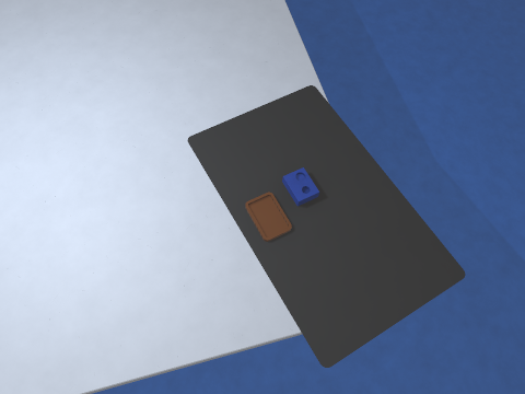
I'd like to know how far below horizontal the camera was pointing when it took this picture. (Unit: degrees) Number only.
62

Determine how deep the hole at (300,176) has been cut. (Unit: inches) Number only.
0.4

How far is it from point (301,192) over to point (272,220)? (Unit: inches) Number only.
4.0

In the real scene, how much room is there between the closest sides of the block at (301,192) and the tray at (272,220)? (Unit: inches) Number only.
1.7

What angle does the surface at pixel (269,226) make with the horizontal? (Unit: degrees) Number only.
1

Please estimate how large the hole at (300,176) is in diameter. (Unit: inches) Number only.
1.0

